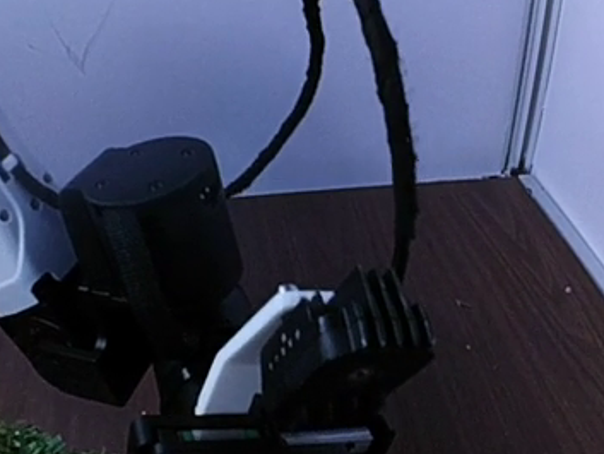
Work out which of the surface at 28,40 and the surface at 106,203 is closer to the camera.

surface at 106,203

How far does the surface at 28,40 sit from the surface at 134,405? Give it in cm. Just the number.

40.9

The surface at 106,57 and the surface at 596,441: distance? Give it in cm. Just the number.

59.1

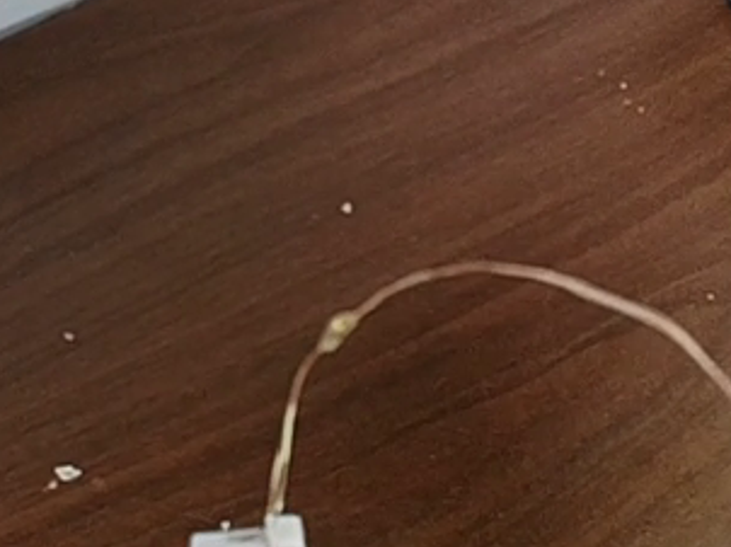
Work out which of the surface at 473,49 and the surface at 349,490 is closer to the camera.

surface at 349,490

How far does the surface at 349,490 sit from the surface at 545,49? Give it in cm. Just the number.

20.7

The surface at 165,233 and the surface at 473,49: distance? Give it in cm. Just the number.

15.4

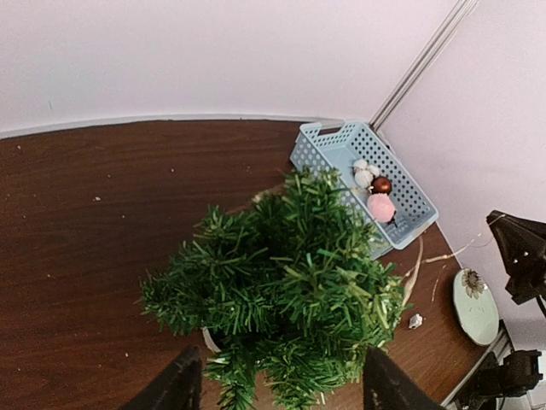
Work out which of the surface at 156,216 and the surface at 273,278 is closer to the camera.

surface at 273,278

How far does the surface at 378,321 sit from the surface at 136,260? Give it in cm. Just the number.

33.7

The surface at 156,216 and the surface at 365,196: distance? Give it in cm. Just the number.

43.0

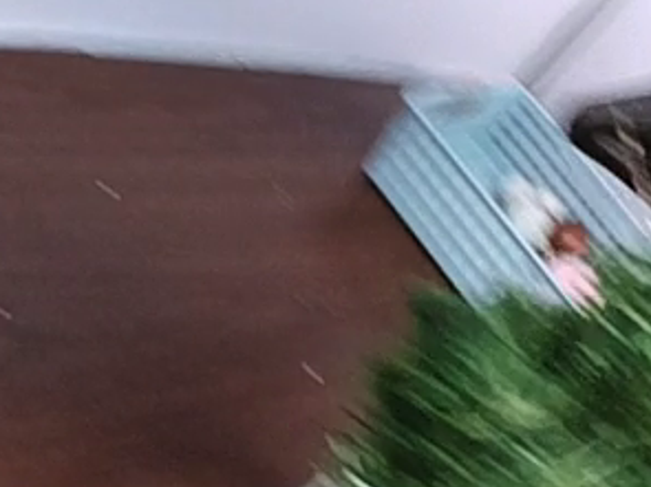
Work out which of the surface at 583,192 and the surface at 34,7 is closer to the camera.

surface at 34,7

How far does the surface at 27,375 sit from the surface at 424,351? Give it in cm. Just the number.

23.1

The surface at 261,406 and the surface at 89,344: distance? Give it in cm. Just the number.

10.9

